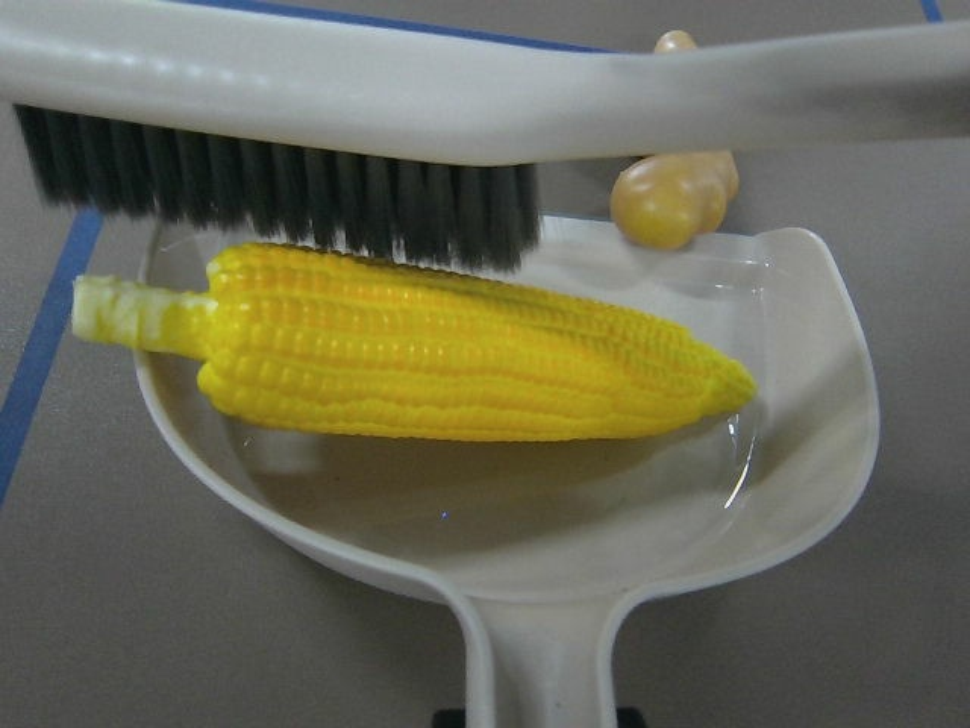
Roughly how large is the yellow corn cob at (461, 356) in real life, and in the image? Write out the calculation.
Real span ~ 20.8 cm
Opposite edges: (74, 313), (753, 389)
Apparent span = sqrt((753 - 74)**2 + (389 - 313)**2) = 683 px
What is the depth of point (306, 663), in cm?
20.3
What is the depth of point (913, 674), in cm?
22.5
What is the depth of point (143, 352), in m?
0.181
